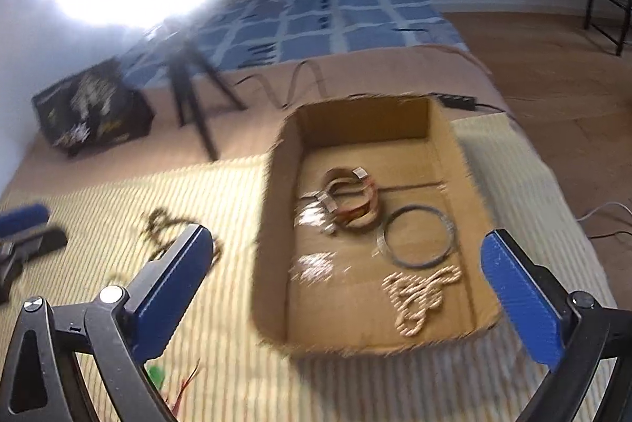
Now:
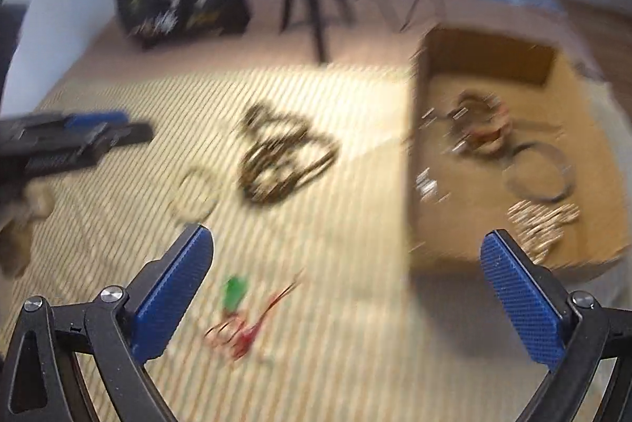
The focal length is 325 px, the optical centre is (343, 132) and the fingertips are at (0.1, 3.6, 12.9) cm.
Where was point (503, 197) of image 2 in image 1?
[378, 270]
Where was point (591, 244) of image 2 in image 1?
[476, 304]
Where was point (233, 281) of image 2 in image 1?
[154, 369]
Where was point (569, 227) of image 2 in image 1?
[452, 288]
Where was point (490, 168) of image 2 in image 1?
[364, 241]
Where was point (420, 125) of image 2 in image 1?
[287, 213]
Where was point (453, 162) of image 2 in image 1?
[326, 241]
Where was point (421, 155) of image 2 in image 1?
[295, 240]
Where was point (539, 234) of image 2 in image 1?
[414, 303]
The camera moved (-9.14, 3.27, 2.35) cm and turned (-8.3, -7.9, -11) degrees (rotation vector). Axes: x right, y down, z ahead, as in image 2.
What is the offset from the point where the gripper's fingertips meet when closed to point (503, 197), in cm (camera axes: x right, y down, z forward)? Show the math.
Match in image 1: (378, 270)
Lens distortion: too large to triangulate
Depth by eye ≈ 25.1 cm
Right of the camera ≈ 13.7 cm
Down from the camera ≈ 5.7 cm
From the fingertips = (right, down, depth) - fingertips = (13.7, 5.7, 25.1) - (0.1, 3.6, 12.9) = (13.6, 2.1, 12.2) cm
Between the fingers? no
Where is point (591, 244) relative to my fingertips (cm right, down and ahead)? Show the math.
Match in image 1: (476, 304)
Lens distortion: too large to triangulate
Depth by eye ≈ 19.5 cm
Right of the camera ≈ 20.2 cm
Down from the camera ≈ 9.2 cm
From the fingertips = (right, down, depth) - fingertips = (20.2, 9.2, 19.5) - (0.1, 3.6, 12.9) = (20.1, 5.6, 6.6) cm
Between the fingers? no
